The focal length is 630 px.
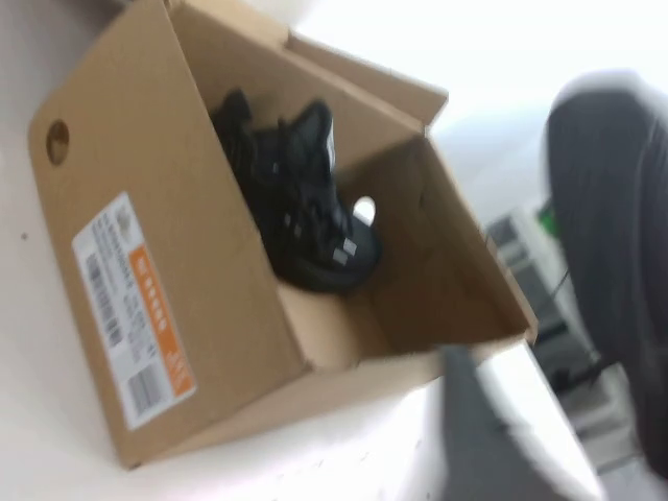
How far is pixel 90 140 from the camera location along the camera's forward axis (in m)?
0.333

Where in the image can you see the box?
(210, 240)

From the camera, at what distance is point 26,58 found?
0.408 metres

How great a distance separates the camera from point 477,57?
0.844 meters

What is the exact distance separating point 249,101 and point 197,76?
49mm

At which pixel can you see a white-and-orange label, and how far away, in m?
(130,314), 0.306 m

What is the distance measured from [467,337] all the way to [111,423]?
1.038 feet

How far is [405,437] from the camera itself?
78 millimetres

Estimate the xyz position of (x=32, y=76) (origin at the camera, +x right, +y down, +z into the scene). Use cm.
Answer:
(-18.8, -11.9, 40.3)

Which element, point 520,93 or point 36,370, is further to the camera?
point 520,93

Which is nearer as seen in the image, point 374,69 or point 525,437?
point 374,69

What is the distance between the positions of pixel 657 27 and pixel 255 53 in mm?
768

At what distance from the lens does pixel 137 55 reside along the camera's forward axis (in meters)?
0.315

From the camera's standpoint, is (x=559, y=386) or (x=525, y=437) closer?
(x=525, y=437)

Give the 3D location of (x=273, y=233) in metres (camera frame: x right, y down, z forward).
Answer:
(-0.037, -0.021, 0.414)

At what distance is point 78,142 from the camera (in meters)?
0.339

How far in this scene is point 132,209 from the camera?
0.310 m

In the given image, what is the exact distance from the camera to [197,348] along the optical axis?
280 mm

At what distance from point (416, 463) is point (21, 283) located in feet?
0.986
